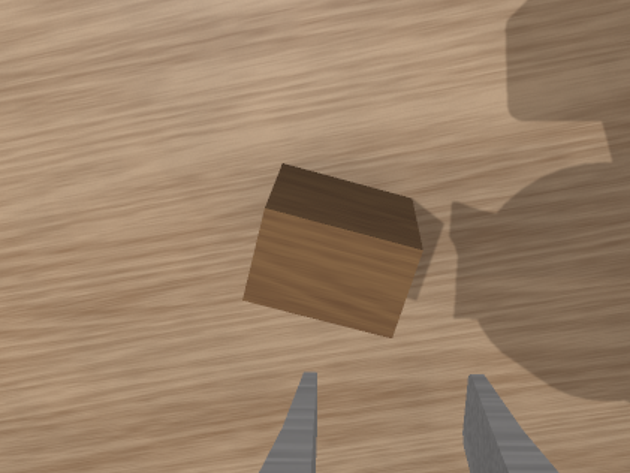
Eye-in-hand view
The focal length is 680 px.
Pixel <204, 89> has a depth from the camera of 0.298 m.
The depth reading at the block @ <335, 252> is 0.256 m.
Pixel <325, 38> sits 0.287 m from the camera.
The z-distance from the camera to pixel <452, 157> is 0.302 m.
